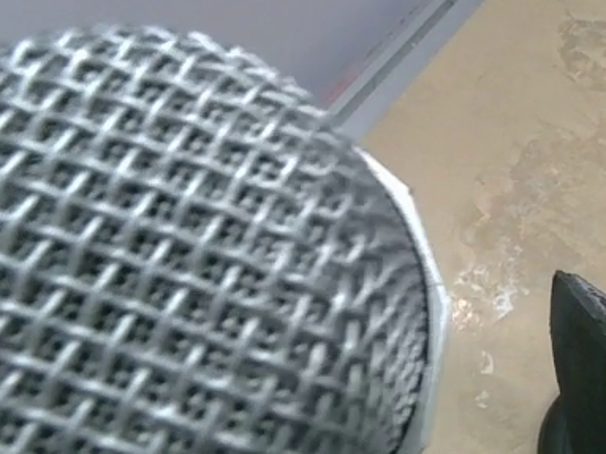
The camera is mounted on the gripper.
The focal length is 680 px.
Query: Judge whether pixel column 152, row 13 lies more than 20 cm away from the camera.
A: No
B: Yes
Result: B: Yes
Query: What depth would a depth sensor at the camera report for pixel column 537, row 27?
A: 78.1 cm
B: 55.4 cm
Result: B: 55.4 cm
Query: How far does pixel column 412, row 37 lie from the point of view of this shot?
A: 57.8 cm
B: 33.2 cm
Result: A: 57.8 cm
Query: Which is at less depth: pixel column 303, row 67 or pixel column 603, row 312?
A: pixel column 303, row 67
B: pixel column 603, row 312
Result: B: pixel column 603, row 312
